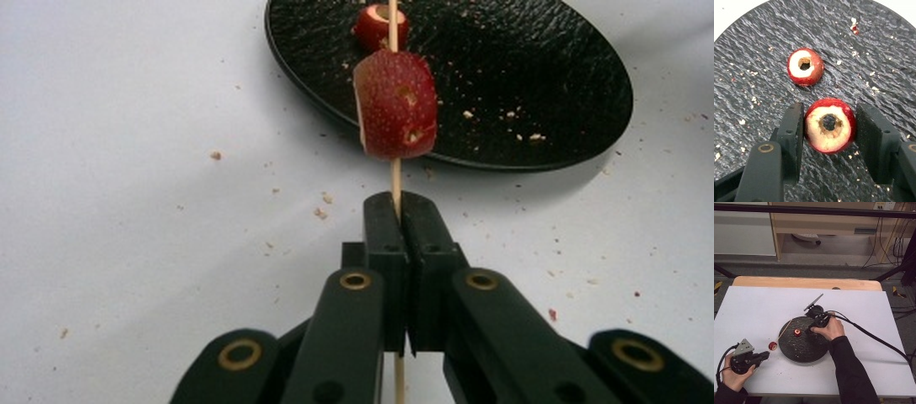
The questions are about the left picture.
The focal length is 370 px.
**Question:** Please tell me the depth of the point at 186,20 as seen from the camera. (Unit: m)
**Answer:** 0.216

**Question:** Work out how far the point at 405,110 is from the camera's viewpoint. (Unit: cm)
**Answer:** 7.8

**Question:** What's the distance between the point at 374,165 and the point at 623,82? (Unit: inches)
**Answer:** 6.1

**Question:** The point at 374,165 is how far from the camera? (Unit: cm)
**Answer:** 17.3

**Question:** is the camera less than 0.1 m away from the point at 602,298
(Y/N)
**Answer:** N

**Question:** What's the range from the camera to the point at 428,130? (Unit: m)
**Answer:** 0.082

